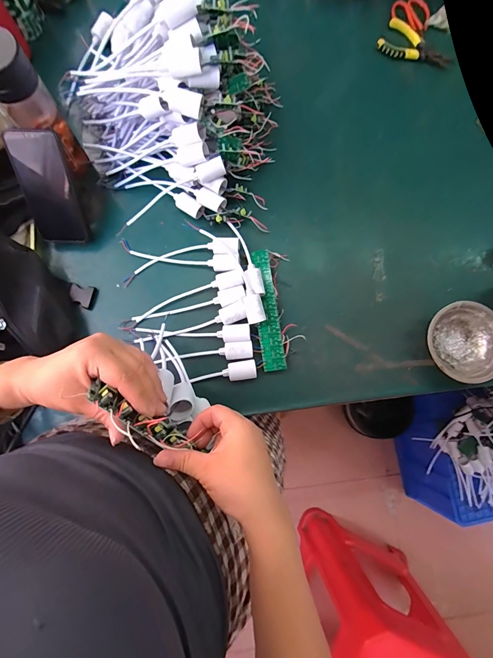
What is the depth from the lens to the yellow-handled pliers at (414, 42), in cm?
65.5
